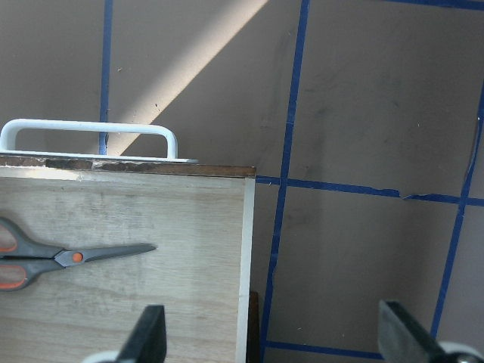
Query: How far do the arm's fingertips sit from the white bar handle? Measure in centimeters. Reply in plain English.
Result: 30.1 cm from the fingertips.
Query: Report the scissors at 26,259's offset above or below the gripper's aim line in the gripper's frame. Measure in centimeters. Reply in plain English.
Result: You'd move 4.1 cm down.
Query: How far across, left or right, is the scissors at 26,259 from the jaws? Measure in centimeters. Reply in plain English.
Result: About 23.7 cm to the left, I think.
